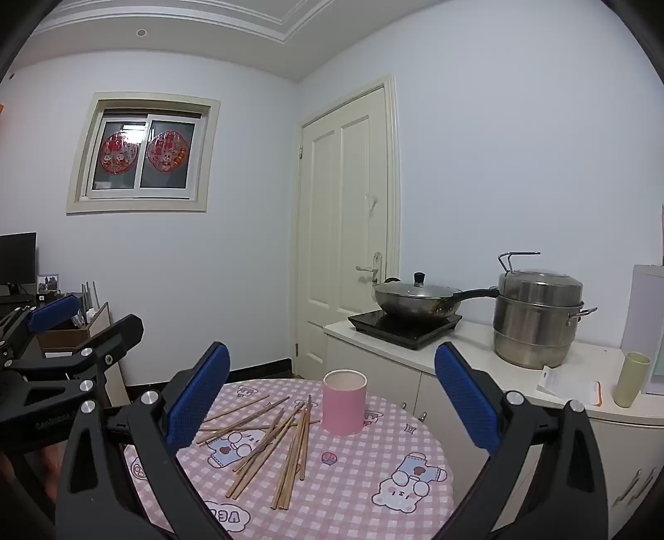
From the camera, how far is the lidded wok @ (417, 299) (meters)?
0.738 meters
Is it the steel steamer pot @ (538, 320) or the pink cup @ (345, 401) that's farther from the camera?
the steel steamer pot
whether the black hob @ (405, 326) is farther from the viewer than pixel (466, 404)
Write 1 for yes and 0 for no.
1
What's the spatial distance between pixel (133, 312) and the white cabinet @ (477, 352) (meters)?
1.827 meters
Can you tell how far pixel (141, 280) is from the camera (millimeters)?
1320 millimeters
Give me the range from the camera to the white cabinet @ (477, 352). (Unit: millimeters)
638 millimeters
